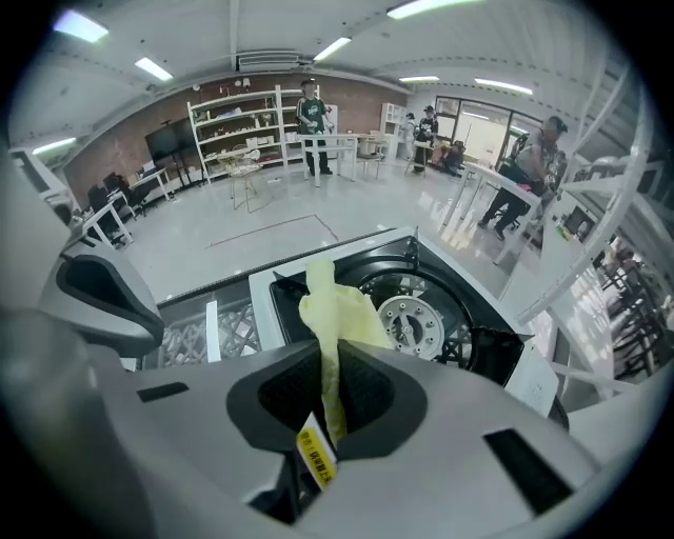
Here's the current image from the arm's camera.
I'd like the distance from the camera to the spot at column 218, row 179. Report lengths in meters.
3.15
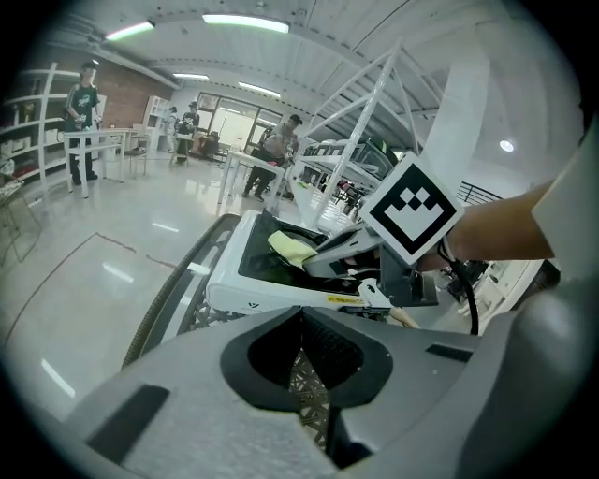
I'd like the distance from the camera to the spot at column 286, row 318. Report lengths in meters.
0.09
